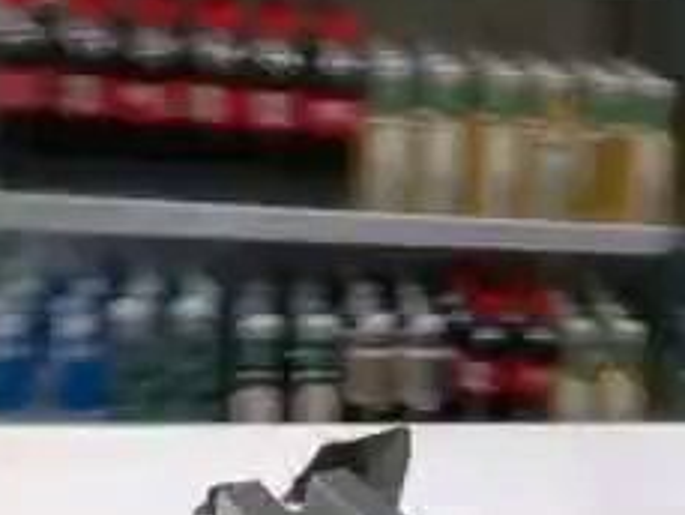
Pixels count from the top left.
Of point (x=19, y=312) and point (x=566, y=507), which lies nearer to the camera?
Point (x=566, y=507).
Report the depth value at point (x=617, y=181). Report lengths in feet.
4.2 ft.
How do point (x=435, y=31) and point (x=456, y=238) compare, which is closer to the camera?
Point (x=456, y=238).
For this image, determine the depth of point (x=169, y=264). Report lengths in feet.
4.7 ft.
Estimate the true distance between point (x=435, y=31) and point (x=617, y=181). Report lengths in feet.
1.3 ft.
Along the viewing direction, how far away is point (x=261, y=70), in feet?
4.0 ft.
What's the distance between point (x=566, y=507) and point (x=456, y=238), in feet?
2.6 ft.
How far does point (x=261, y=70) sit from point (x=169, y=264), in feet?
1.1 ft.
